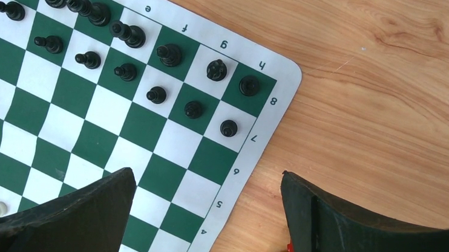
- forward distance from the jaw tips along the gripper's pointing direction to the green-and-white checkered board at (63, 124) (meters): 0.095
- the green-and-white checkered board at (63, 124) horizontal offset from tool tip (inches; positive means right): -5.7
